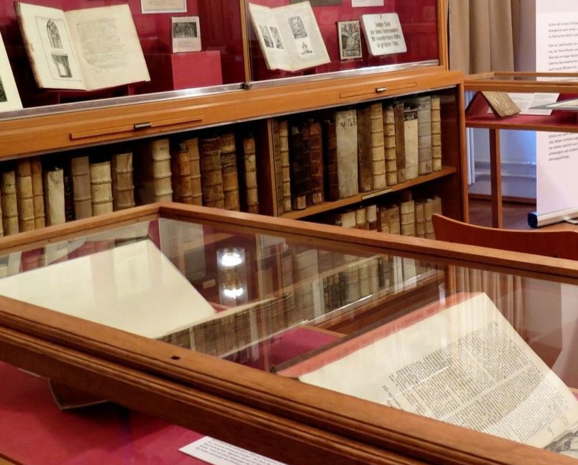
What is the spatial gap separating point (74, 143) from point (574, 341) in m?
1.96

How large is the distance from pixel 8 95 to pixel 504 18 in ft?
11.7

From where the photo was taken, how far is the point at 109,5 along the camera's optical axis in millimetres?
3401

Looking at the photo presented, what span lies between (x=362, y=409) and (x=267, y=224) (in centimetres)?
86

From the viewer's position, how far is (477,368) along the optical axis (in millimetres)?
1043

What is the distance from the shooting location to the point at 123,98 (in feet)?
10.3

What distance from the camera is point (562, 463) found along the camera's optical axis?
2.29ft

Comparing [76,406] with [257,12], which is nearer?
[76,406]

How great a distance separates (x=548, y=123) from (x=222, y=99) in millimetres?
1503

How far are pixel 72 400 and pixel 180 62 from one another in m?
2.14

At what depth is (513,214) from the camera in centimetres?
584

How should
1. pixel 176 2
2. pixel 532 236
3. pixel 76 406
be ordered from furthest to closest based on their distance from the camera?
pixel 176 2 → pixel 532 236 → pixel 76 406

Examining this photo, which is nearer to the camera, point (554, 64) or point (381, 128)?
point (381, 128)

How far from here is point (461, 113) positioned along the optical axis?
4311 millimetres

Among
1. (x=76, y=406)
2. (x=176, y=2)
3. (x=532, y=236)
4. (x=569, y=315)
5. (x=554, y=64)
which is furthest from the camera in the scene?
(x=554, y=64)

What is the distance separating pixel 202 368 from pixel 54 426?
0.52 metres

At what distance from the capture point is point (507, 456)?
71 centimetres

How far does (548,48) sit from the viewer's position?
5467mm

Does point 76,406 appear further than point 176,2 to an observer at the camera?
No

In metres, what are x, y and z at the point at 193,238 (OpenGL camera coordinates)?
(-0.17, -0.01, -1.68)

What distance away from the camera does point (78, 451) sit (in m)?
1.27

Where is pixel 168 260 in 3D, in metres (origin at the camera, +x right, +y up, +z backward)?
(-0.20, -0.05, -1.60)

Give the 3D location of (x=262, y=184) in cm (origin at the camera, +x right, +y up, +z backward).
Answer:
(-10, 17, -353)
